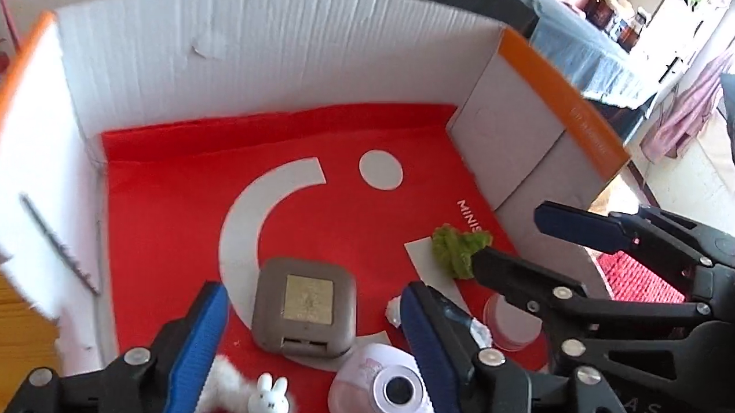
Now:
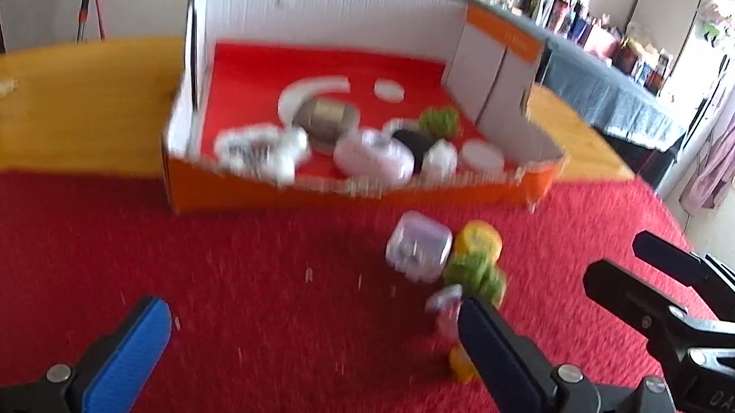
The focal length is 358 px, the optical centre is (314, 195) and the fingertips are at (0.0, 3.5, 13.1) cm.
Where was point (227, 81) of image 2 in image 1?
[132, 201]
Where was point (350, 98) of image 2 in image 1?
[328, 207]
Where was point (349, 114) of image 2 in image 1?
[341, 304]
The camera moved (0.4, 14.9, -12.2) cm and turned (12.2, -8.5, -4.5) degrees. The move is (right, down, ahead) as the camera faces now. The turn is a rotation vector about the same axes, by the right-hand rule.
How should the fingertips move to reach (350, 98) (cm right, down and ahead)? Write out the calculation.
In image 1: (328, 207)
Lens distortion: small
Corrected for the turn = (328, 207) rotated by (-12.2, 8.5, 4.5) degrees = (379, 289)
Disparity in y = 289 - 98 = 191 px
Pixels from centre = 289 - 195 = 94 px
Depth = (focal length × move down - pixels from centre × move ahead) / disparity = (358 × 14.9 - 94 × (-12.2)) / 191 = (5334.2 - (-1146.8)) / 191 = 6481 / 191 = 33.9 cm
Right of the camera ≈ 3.6 cm
Down from the camera ≈ -9.5 cm
Offset = (right, down, depth) - fingertips = (3.6, -9.5, 33.9) - (0.0, 3.5, 13.1) = (3.6, -13.0, 20.8) cm
Between the fingers? no
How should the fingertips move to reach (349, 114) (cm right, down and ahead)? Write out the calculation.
In image 1: (341, 304)
Lens distortion: small
Corrected for the turn = (341, 304) rotated by (-12.2, 8.5, 4.5) degrees = (388, 403)
Disparity in y = 403 - 114 = 289 px
Pixels from centre = 403 - 195 = 208 px
Depth = (focal length × move down - pixels from centre × move ahead) / disparity = (358 × 14.9 - 208 × (-12.2)) / 289 = (5334.2 - (-2537.6)) / 289 = 7871.8 / 289 = 27.2 cm
Right of the camera ≈ 2.7 cm
Down from the camera ≈ -6.3 cm
Offset = (right, down, depth) - fingertips = (2.7, -6.3, 27.2) - (0.0, 3.5, 13.1) = (2.7, -9.8, 14.1) cm
Between the fingers? no
